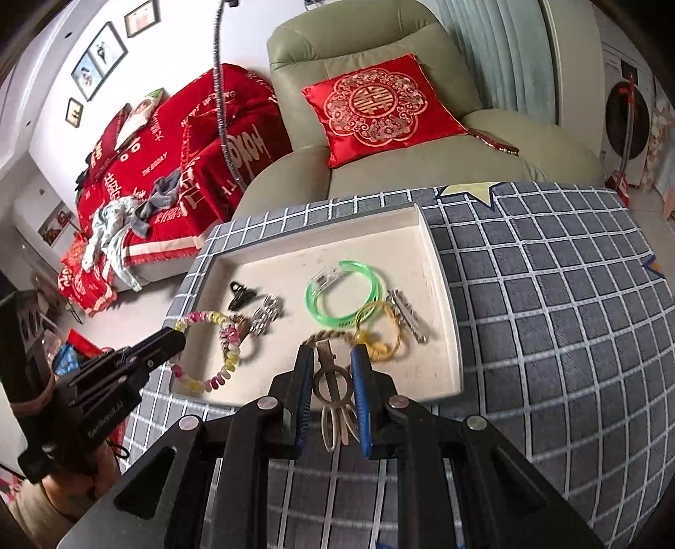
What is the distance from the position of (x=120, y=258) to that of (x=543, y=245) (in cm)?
168.5

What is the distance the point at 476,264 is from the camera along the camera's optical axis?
238mm

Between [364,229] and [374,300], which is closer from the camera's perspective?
[374,300]

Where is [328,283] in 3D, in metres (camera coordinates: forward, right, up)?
(0.279, -0.003, 0.005)

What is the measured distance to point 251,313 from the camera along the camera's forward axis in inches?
11.83

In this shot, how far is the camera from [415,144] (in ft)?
1.97

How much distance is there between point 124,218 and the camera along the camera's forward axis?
4.101ft

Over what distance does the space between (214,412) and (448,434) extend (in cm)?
25.7

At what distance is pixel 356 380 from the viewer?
94mm

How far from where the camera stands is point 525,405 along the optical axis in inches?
5.79

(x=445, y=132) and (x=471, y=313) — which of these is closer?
(x=471, y=313)

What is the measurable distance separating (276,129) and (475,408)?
1326 mm

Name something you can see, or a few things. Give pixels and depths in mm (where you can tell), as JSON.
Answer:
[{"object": "pink-and-yellow coil hair tie", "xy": [229, 338]}, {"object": "yellow coil tie", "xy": [375, 333]}, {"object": "bronze hair clip", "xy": [330, 380], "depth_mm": 123}, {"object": "cream tray", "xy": [295, 261], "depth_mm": 328}, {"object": "silver clip", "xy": [405, 312], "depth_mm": 226}, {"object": "green bangle", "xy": [344, 296]}]

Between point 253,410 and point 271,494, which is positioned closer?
point 253,410

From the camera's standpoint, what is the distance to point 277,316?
283 millimetres

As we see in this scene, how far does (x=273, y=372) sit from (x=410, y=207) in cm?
23.1

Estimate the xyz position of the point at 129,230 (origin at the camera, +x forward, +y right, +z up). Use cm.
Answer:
(113.5, -115.2, 33.3)

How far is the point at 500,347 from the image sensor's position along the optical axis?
183mm
